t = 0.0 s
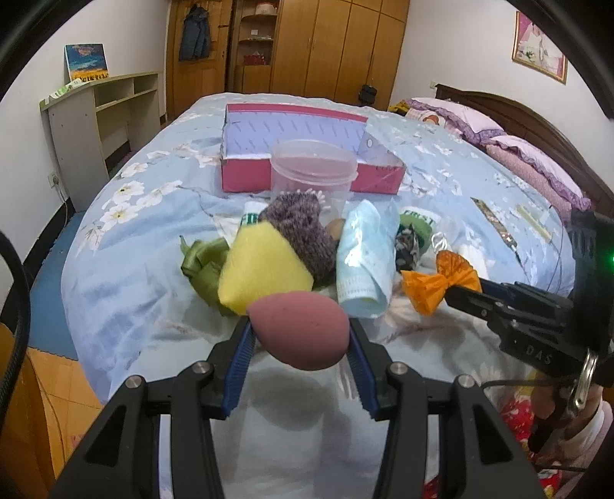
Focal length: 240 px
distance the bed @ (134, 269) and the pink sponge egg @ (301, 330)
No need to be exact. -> About 19 centimetres apart.
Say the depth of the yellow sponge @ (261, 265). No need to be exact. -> The yellow sponge @ (261, 265) sits about 14 centimetres away.
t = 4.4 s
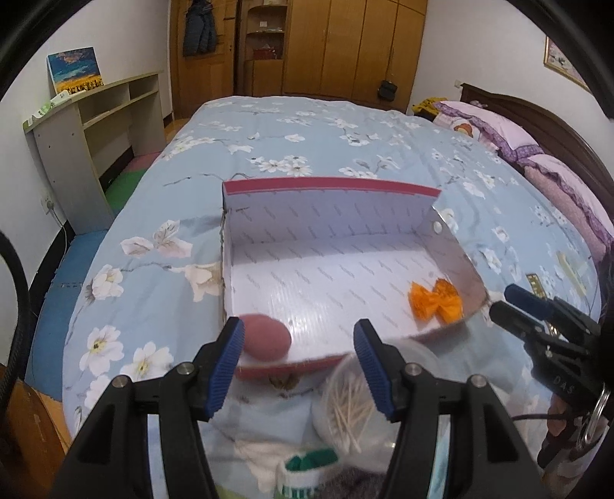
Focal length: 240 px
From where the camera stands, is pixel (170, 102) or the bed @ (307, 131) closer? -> Going with the bed @ (307, 131).
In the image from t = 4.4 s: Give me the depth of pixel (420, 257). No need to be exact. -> 30 centimetres.
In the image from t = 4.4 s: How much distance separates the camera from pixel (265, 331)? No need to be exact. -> It's 18 centimetres away.
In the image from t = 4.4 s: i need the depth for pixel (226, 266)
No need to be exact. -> 22 centimetres from the camera.
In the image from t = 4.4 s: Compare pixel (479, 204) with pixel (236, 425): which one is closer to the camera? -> It looks like pixel (236, 425) is nearer.
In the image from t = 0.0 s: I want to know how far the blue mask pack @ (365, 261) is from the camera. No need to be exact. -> Maybe 18 centimetres.
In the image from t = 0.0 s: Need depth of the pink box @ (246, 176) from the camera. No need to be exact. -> The camera is 28 centimetres from the pink box @ (246, 176).
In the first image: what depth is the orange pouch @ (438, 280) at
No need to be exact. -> About 16 centimetres from the camera.
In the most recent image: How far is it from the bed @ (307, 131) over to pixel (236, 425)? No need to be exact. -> I get 70 centimetres.
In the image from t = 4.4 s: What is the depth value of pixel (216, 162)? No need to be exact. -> It's roughly 44 centimetres from the lens.
